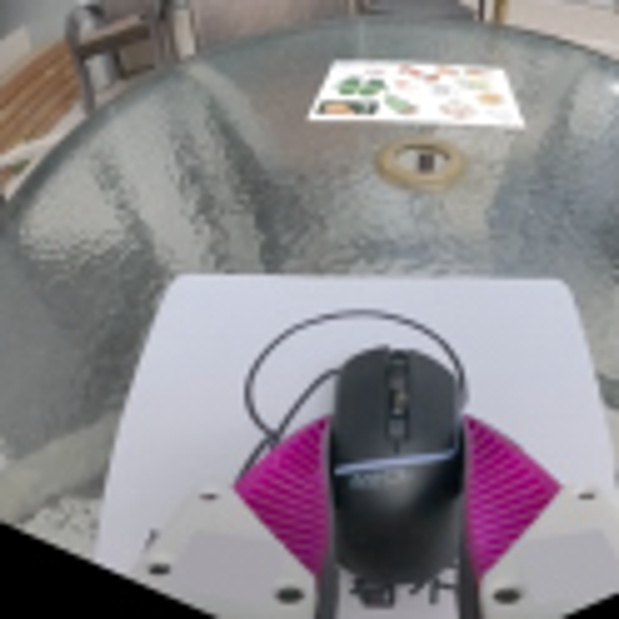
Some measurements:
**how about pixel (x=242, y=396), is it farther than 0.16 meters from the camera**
yes

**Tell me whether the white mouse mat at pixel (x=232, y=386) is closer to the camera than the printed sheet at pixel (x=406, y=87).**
yes

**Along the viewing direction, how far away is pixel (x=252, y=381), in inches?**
9.5 inches

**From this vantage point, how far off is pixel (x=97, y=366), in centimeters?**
26.4 centimeters

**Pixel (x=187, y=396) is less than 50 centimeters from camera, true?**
yes

